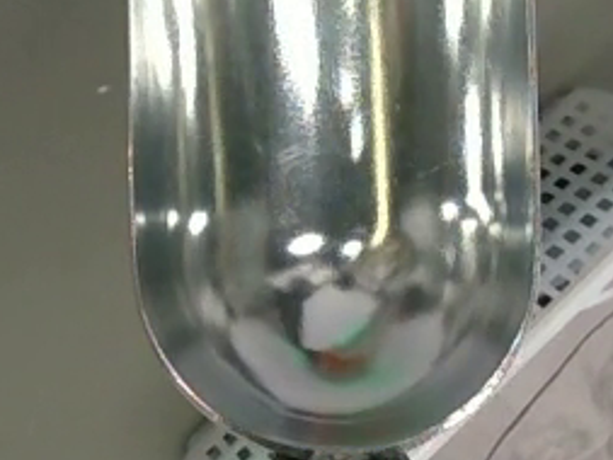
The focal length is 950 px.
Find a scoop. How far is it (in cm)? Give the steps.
Pixel: (335, 81)
Opposite edges: (132, 104), (534, 96)
Size in pixels = √((534 − 132)² + (104 − 96)²) = 402 px
Physical size ≈ 4.9 cm
Distance from the camera = focal length × physical size / size in pixels = 950 × 4.9 / 402 = 11.6 cm
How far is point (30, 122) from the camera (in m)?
0.292
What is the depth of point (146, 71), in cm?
11.4
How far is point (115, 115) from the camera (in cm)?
31.1
